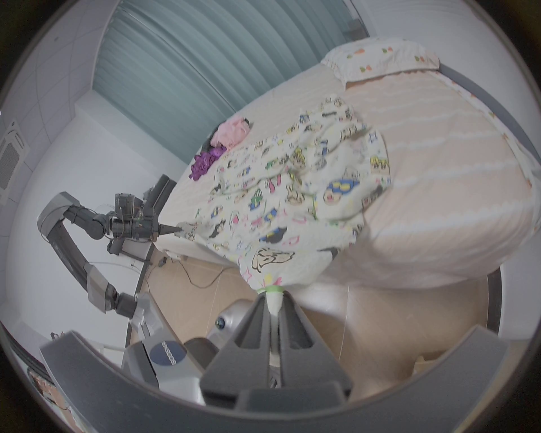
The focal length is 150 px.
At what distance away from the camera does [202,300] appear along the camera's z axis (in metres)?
0.933

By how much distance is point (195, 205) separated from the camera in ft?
2.016

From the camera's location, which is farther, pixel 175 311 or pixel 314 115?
pixel 175 311

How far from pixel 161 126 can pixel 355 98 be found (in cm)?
275.2

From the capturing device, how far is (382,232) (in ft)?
0.577

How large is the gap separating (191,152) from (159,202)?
107.7 centimetres

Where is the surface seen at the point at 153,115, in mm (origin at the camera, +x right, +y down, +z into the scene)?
(-1845, -1597, 1609)

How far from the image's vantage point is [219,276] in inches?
37.35

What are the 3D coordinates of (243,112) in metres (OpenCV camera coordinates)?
(-0.244, -0.938, 1.133)

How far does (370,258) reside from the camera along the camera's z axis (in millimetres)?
205

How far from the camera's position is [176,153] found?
7.608 ft

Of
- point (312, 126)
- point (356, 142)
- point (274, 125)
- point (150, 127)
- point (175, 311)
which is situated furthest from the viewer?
point (150, 127)

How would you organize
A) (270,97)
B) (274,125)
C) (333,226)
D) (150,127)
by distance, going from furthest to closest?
(150,127) > (270,97) > (274,125) > (333,226)

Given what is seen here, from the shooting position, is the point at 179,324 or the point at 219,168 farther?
the point at 179,324

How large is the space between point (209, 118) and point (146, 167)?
154.8cm

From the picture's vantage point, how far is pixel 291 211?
0.254 meters

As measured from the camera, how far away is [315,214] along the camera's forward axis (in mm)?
221

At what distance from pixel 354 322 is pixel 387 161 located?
0.539 metres

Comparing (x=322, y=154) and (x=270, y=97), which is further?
(x=270, y=97)

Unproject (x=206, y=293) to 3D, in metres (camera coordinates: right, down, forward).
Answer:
(-0.462, 0.558, 0.937)

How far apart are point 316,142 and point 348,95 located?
269 millimetres

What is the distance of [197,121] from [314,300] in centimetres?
241.7

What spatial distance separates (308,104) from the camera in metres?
0.465
